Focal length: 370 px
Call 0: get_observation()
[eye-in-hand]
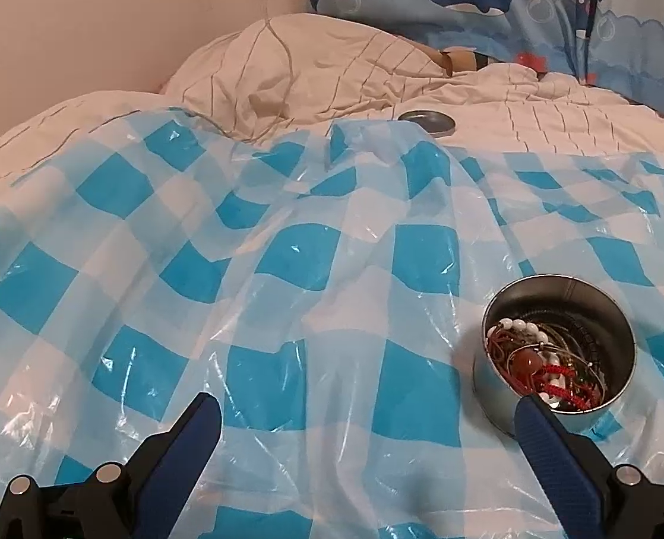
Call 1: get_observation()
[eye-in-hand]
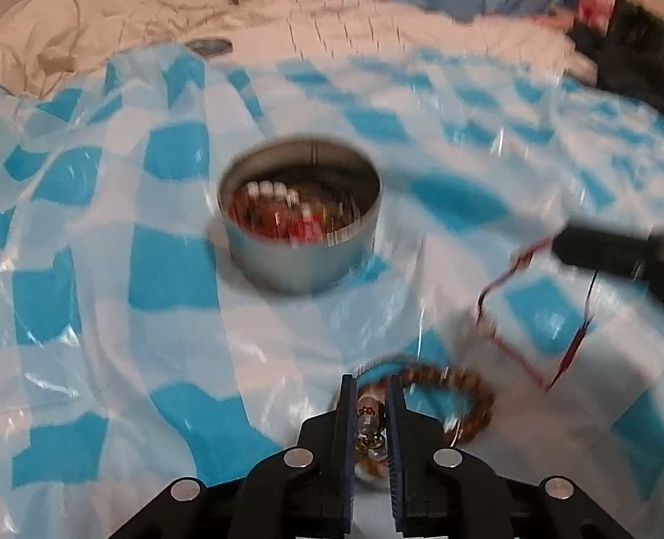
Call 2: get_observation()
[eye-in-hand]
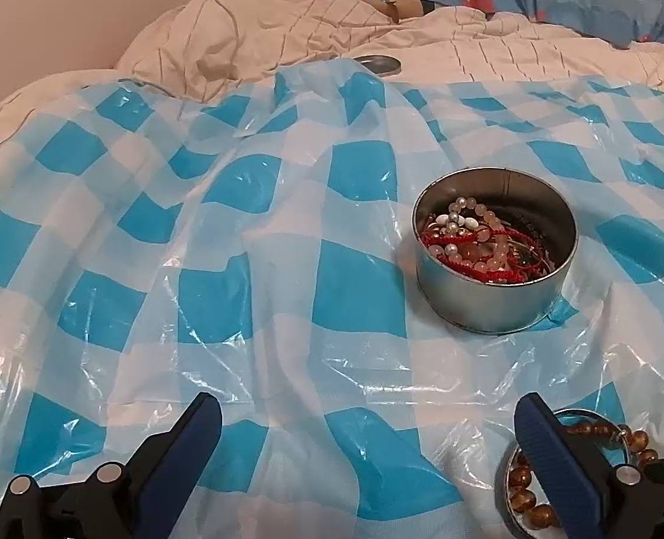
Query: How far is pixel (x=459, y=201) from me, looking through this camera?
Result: Pixel (x=459, y=201) sits about 0.237 m away.
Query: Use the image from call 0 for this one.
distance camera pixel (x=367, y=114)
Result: It's roughly 0.679 m from the lens.
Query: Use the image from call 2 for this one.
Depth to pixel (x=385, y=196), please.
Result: It's 0.265 m away.
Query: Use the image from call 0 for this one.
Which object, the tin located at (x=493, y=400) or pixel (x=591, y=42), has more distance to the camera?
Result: It's pixel (x=591, y=42).
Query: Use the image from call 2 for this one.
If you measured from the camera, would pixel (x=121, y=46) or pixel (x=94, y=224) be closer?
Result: Closer: pixel (x=94, y=224)
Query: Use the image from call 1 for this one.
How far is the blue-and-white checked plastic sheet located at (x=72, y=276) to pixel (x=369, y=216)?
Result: ~0.186 m
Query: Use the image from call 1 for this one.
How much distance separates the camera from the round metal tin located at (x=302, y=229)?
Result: I'd say 0.235 m.
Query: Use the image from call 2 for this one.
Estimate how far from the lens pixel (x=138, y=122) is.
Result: It's about 0.339 m away.
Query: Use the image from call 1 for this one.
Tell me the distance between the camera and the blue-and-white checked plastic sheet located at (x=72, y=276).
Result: The depth is 0.186 m.
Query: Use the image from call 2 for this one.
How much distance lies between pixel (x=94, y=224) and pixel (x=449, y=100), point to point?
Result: ~0.426 m
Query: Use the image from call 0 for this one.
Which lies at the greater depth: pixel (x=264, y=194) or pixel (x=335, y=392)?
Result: Pixel (x=264, y=194) sits farther back.
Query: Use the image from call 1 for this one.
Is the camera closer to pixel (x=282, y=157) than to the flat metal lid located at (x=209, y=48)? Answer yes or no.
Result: Yes
